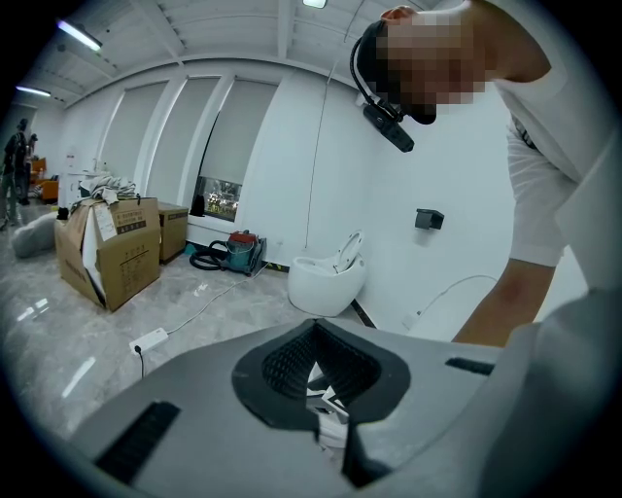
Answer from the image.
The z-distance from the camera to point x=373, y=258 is 1436 millimetres.
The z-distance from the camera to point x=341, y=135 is 1631 millimetres.
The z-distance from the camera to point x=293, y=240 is 1867 millimetres.
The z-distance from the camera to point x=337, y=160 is 1702 millimetres.
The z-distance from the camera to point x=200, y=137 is 1390 millimetres.
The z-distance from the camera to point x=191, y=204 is 1708 millimetres.
